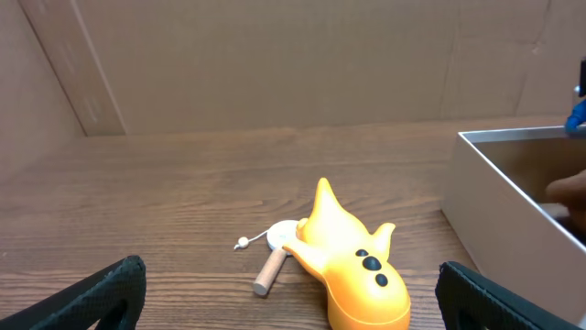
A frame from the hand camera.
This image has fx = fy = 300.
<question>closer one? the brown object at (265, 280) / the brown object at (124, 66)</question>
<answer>the brown object at (265, 280)</answer>
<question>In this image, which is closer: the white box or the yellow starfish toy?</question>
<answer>the yellow starfish toy</answer>
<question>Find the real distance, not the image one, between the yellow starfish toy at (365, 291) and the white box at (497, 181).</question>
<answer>about 14.9cm</answer>
